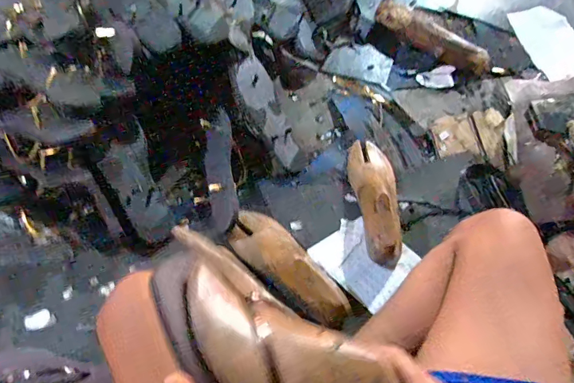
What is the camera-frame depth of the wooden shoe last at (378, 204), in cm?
64.1
